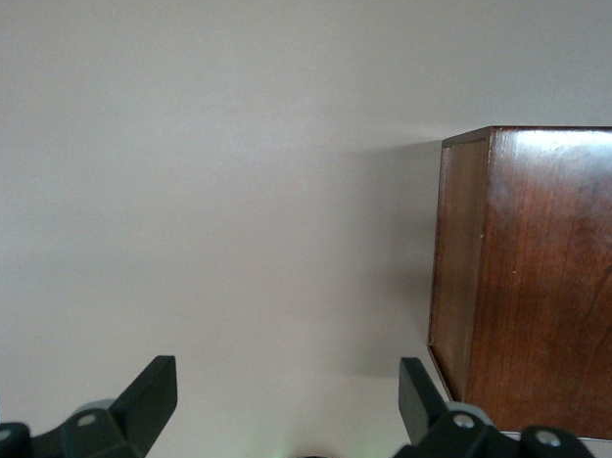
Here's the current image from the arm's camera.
[request] Tell me how far into the scene point (138, 43) sits, measured from the camera.
[reply] About 622 millimetres.
[request] Depth-wise, point (552, 291) or point (241, 313): which comes first?
[reply] Point (552, 291).
[request] Compared with point (485, 426), is point (41, 223) closer to the camera?
[reply] No.
